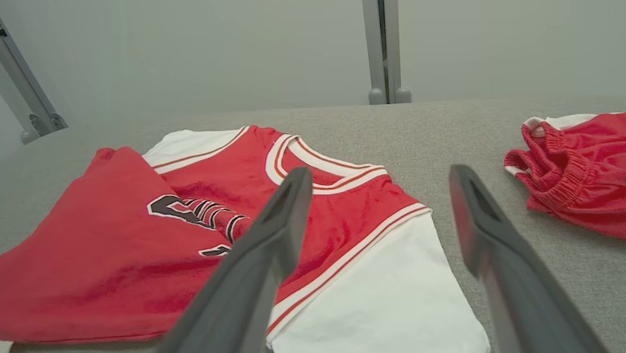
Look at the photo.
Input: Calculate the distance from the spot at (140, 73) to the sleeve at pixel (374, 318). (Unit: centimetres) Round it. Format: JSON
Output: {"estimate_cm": 99}
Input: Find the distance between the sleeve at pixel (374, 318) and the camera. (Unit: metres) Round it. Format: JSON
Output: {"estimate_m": 0.25}
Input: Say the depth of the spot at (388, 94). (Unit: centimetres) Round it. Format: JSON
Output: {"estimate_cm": 90}
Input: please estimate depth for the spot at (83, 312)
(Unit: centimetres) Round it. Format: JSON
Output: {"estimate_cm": 31}
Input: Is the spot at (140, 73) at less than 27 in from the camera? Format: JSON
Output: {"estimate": false}
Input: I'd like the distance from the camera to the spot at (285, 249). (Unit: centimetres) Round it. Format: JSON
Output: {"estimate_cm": 9}
